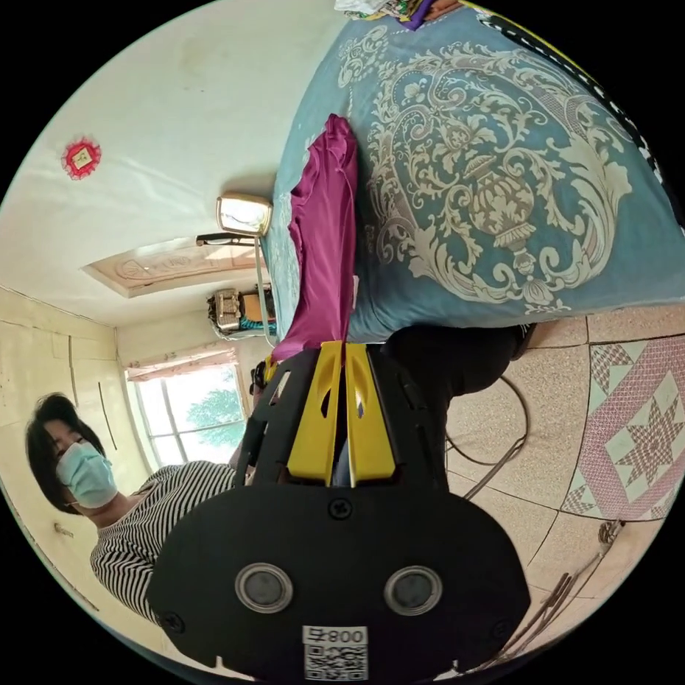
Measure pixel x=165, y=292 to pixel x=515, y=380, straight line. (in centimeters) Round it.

437

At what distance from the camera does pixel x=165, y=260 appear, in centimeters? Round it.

201

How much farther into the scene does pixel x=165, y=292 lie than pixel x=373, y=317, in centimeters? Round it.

217

